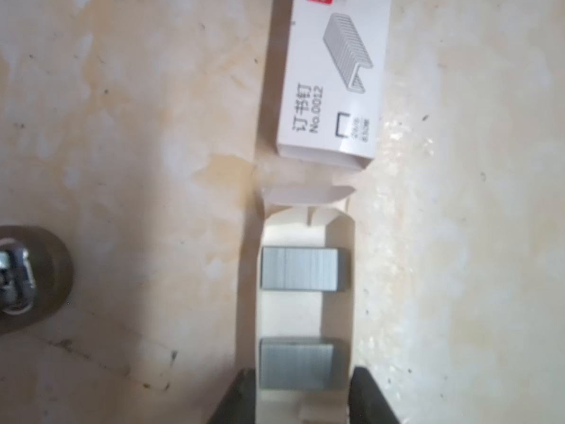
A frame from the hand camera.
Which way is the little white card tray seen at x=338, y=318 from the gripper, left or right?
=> Right.
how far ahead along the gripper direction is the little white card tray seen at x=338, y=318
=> 9mm.
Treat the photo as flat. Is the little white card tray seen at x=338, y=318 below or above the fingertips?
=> Above.
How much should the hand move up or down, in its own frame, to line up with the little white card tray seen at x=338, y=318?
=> Up: 17mm.
